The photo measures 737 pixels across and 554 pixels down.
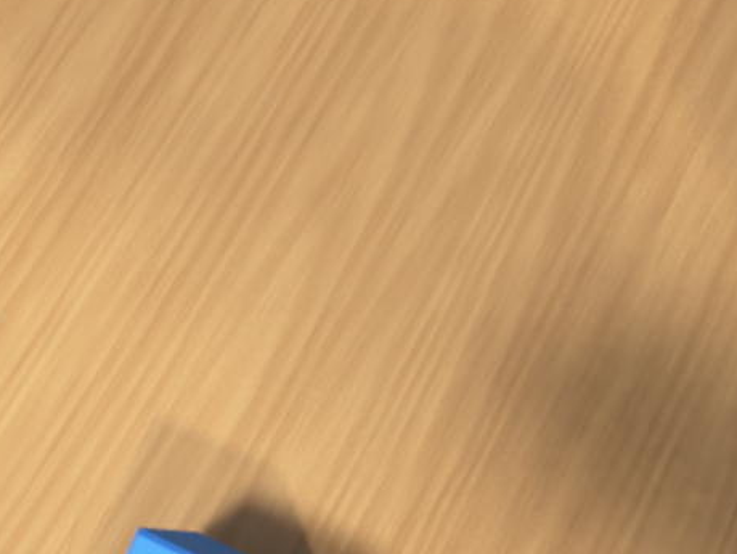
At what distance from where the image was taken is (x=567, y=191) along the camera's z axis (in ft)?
0.807

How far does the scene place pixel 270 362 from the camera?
0.250 meters

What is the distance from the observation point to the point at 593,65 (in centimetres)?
25.4

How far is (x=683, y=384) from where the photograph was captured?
227 mm

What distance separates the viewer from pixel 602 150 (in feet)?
0.810

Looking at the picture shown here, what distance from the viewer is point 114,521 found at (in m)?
0.247

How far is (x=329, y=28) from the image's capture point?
0.899 ft

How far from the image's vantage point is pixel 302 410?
0.245 meters
